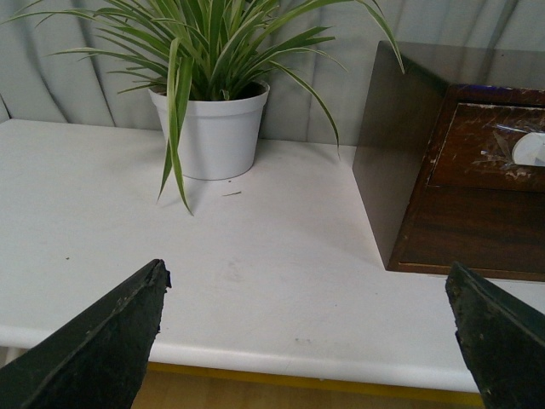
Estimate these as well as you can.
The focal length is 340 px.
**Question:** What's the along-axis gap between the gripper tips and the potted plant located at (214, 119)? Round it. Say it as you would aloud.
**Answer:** Sixteen inches

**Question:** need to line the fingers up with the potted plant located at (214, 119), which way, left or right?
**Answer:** Left

